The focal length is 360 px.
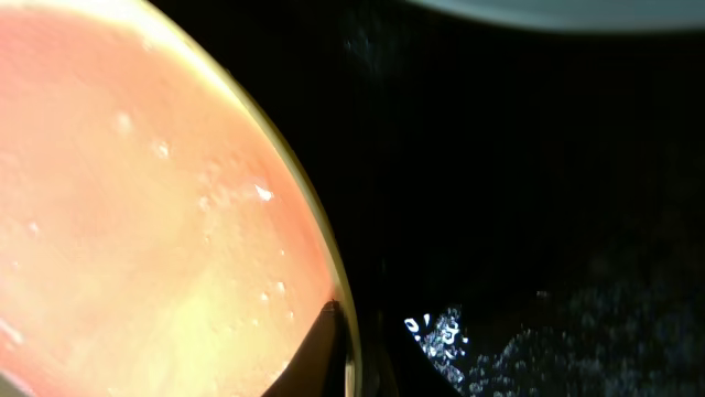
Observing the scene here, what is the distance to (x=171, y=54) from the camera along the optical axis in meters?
0.088

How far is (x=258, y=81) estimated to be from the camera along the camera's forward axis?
8.5 cm

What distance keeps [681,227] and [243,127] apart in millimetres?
99

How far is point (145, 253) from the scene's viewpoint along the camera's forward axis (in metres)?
0.108

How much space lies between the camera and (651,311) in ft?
0.264

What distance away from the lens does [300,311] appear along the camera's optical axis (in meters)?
0.099

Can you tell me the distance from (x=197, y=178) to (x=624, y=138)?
9.9 cm

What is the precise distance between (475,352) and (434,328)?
0.012 metres

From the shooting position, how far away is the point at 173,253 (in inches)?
4.14

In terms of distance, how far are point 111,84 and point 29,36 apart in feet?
0.088

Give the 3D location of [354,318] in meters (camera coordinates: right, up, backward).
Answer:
(0.001, -0.030, -0.090)

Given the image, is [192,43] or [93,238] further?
[93,238]

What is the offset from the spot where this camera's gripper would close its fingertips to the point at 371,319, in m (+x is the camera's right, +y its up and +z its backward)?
(0.006, 0.001, -0.005)

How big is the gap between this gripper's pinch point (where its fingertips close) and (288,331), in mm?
19

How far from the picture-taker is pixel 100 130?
0.099 m

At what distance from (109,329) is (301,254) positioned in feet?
0.268

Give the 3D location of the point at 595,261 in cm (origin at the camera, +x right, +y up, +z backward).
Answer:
(5.5, -1.5, -8.0)

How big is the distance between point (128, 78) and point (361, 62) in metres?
0.062

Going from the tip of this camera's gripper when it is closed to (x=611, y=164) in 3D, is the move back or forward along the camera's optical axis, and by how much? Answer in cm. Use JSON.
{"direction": "back", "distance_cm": 2.2}

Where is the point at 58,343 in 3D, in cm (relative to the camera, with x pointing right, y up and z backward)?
(-10.8, -5.4, -13.2)

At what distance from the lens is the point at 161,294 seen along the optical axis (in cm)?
11.1

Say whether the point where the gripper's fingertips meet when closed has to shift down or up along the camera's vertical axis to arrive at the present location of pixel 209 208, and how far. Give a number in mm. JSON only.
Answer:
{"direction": "up", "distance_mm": 32}

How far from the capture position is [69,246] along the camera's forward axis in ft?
0.379

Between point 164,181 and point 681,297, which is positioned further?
point 164,181
